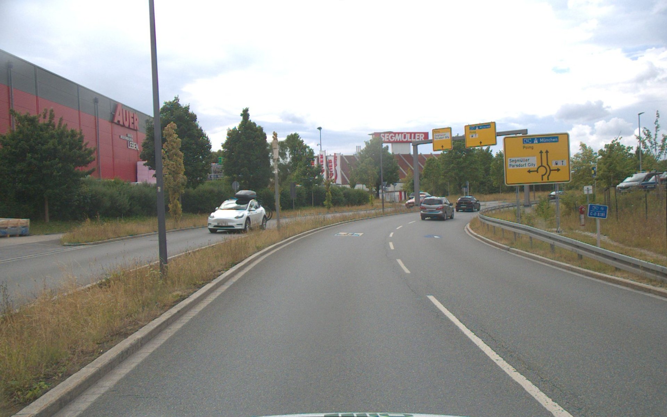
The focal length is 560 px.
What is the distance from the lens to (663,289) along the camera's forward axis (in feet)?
31.7

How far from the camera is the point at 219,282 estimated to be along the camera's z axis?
998 cm

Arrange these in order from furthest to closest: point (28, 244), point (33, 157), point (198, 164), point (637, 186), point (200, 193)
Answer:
point (200, 193) > point (198, 164) > point (637, 186) > point (33, 157) > point (28, 244)

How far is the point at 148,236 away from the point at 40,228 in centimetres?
1021

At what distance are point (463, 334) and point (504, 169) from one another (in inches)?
709

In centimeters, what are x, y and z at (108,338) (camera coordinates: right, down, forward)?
(-246, 136, 600)

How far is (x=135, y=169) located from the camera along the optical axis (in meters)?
63.1

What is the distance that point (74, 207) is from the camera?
112 ft

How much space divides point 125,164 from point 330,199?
2278 centimetres

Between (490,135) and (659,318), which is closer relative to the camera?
(659,318)

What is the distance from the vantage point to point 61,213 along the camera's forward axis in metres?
34.2

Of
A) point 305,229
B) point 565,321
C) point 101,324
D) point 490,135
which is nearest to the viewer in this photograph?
point 101,324

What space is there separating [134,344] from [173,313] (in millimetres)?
1534

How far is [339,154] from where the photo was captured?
78.5 meters

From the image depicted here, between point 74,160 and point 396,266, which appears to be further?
point 74,160

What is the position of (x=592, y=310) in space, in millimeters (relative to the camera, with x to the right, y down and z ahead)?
(3757, 1485, 8319)

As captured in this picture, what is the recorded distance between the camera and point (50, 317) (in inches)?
257

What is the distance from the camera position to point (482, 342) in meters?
6.36

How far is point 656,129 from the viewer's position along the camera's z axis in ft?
97.1

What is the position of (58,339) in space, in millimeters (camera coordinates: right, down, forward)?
(-2734, 1246, 5468)

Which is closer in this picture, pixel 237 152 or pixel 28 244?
pixel 28 244

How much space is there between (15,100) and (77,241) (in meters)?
26.3

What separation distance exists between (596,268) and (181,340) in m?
9.99
